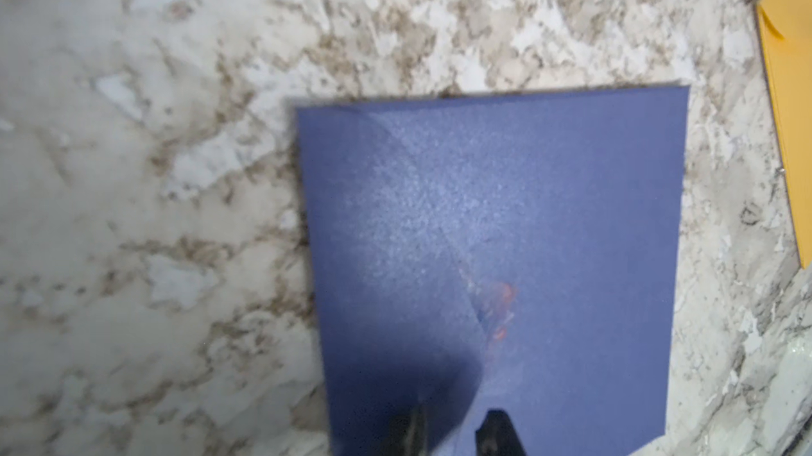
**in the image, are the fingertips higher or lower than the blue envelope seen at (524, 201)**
lower

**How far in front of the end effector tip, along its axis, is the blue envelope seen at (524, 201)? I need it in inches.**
1.0 in

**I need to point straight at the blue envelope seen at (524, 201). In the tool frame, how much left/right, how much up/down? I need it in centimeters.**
right 1.8 cm; up 3.9 cm

